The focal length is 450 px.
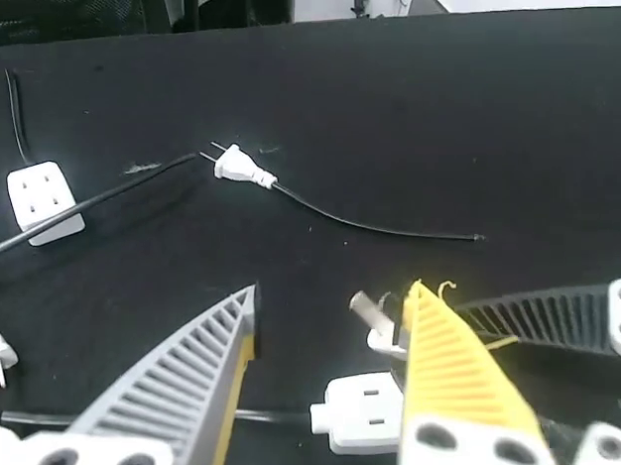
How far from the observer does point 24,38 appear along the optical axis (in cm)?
72.6

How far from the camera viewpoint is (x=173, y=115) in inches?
13.44

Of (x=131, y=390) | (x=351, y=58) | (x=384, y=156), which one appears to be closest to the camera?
(x=131, y=390)

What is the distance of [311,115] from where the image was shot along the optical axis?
35.2 centimetres

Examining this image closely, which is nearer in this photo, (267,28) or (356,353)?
(356,353)

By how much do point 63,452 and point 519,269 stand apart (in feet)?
0.847

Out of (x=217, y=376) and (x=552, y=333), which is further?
(x=552, y=333)

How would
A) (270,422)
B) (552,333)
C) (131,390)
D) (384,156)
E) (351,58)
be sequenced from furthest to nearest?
(351,58), (384,156), (270,422), (552,333), (131,390)

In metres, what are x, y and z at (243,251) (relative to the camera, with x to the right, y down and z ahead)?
(-0.039, 0.011, 0.264)

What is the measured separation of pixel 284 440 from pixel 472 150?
0.244m

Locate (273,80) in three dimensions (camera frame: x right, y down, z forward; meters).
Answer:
(-0.032, -0.128, 0.381)

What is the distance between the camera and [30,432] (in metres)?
0.193

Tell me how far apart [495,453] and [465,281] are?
0.647 ft

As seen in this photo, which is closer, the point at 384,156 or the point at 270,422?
the point at 270,422

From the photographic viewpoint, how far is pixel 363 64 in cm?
40.4

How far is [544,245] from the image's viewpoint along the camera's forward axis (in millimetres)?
283

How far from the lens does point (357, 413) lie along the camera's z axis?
189mm

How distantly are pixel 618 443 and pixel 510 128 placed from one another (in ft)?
1.003

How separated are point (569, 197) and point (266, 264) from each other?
0.212 m

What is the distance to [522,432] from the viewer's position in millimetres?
76

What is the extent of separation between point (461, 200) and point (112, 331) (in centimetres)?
22.6

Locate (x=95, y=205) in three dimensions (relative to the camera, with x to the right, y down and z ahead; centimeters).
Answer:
(-13.3, -1.7, 27.8)

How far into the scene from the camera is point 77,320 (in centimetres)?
22.8
